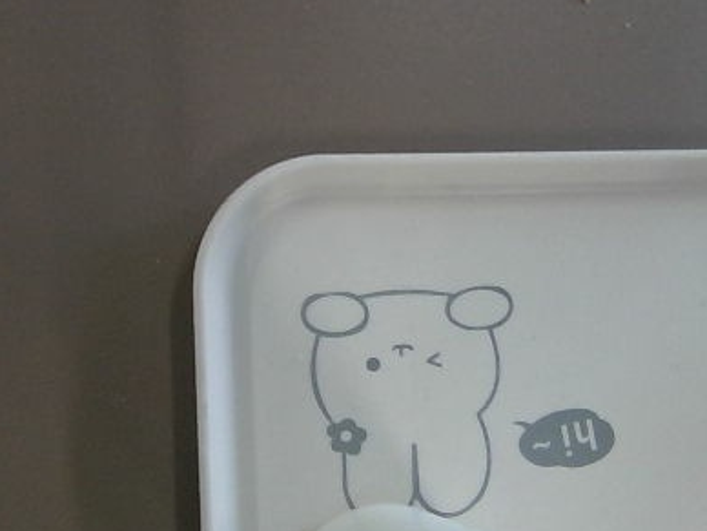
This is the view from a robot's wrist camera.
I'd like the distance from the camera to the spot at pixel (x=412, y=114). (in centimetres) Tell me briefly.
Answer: About 24.0 cm from the camera.
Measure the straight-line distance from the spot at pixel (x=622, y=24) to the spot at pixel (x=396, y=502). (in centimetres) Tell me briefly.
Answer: I'd say 15.3 cm.
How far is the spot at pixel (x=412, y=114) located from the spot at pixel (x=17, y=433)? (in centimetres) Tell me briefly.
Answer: My estimate is 13.7 cm.
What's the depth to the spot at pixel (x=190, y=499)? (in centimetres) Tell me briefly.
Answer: I'd say 22.3 cm.
